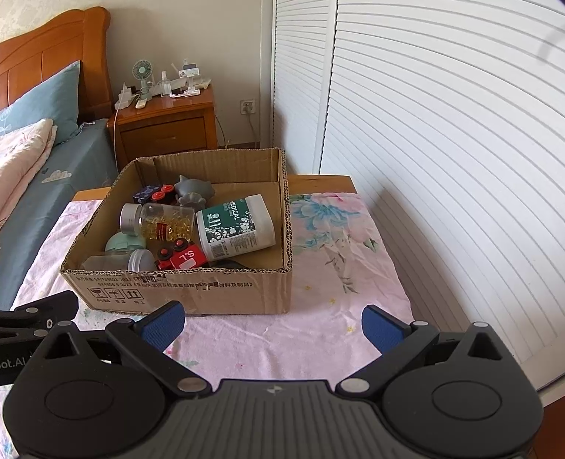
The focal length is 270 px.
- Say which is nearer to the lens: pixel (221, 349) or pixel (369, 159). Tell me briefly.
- Pixel (221, 349) is closer to the camera.
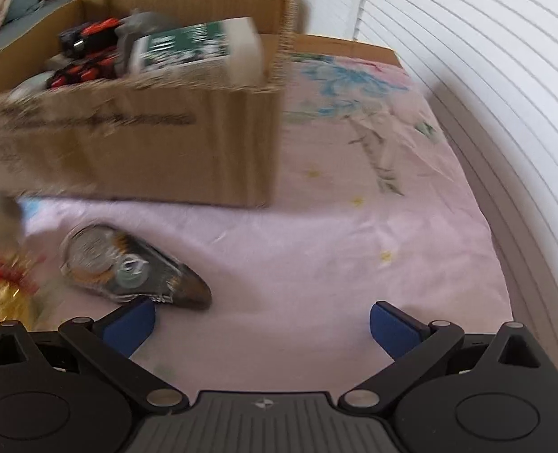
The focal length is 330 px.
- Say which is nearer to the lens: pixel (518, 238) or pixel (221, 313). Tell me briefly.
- Pixel (221, 313) is closer to the camera.
